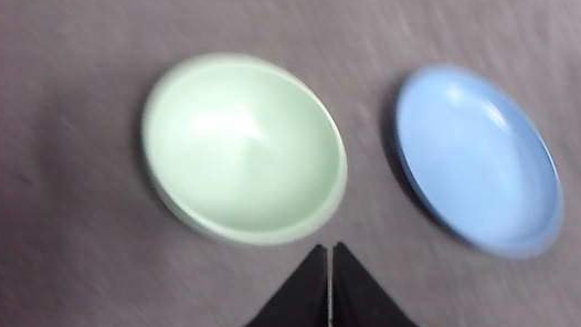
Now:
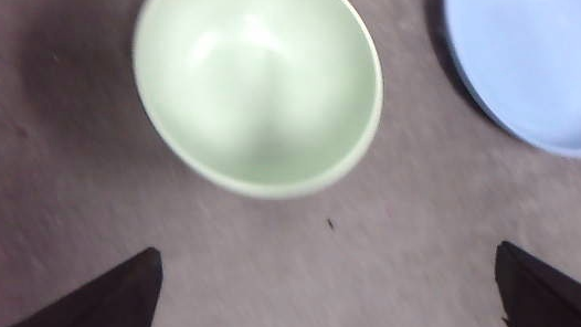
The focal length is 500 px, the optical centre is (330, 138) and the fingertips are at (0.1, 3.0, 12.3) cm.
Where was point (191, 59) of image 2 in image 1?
[188, 136]
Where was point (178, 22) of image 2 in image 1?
[184, 104]
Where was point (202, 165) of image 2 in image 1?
[194, 212]
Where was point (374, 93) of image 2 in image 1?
[336, 179]
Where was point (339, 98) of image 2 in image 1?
[308, 179]
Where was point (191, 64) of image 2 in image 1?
[188, 140]
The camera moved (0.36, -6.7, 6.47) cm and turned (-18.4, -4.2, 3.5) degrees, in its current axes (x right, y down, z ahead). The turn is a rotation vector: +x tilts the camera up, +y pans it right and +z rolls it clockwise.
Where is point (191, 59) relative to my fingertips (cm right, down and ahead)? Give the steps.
Match in image 1: (188, 136)
Lens distortion: small
Corrected for the turn = (188, 136) rotated by (18.4, 4.2, -3.5) degrees = (216, -21)
Disparity in y = -21 - 59 = -80 px
Pixels from centre = -21 - 138 = -159 px
Depth = (focal length * move down - pixels from centre * move ahead) / disparity = (500 * (-6.7) - (-159) * 6.47) / (-80) = (-3350 - (-1028.73)) / (-80) = -2321.27 / (-80) = 29.0 cm
Right of the camera = (x - centre x) * depth / focal length = (191 - 330) * 29.0 / 500 = -8.1 cm
Down from the camera = (y - centre y) * depth / focal length = (59 - 138) * 29.0 / 500 = -4.6 cm
From the fingertips = (right, down, depth) - fingertips = (-8.1, -4.6, 29.0) - (0.1, 3.0, 12.3) = (-8.2, -7.6, 16.7) cm
If I closed now, would that point be between the fingertips? no
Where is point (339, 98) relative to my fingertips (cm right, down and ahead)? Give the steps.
Match in image 1: (308, 179)
Lens distortion: small
Corrected for the turn = (308, 179) rotated by (18.4, 4.2, -3.5) degrees = (342, 16)
Disparity in y = 16 - 98 = -82 px
Pixels from centre = 16 - 138 = -122 px
Depth = (focal length * move down - pixels from centre * move ahead) / disparity = (500 * (-6.7) - (-122) * 6.47) / (-82) = (-3350 - (-789.34)) / (-82) = -2560.66 / (-82) = 31.2 cm
Right of the camera = (x - centre x) * depth / focal length = (339 - 330) * 31.2 / 500 = 0.6 cm
Down from the camera = (y - centre y) * depth / focal length = (98 - 138) * 31.2 / 500 = -2.5 cm
From the fingertips = (right, down, depth) - fingertips = (0.6, -2.5, 31.2) - (0.1, 3.0, 12.3) = (0.5, -5.5, 18.9) cm
If I closed now, would that point be between the fingertips? no
